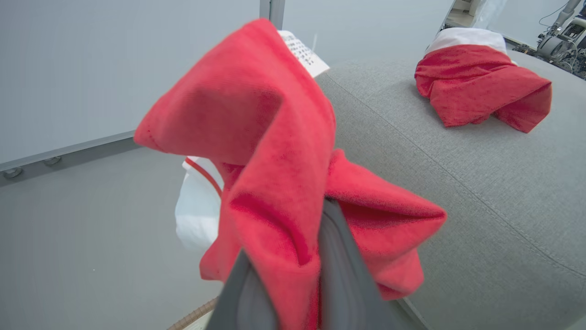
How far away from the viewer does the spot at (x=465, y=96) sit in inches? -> 12.0 inches
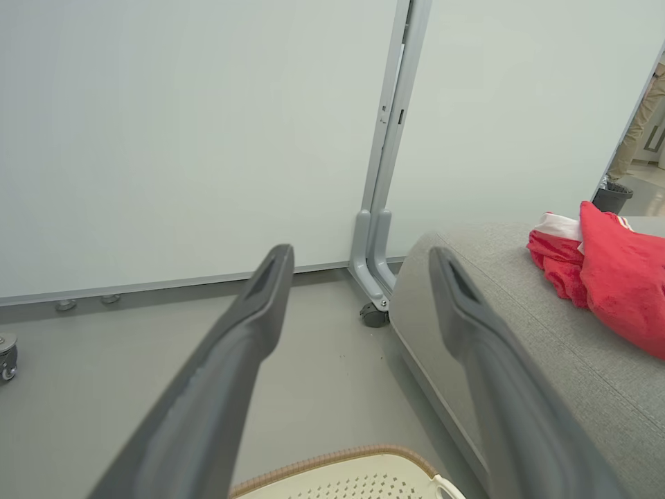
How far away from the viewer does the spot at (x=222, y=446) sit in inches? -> 2.5 inches
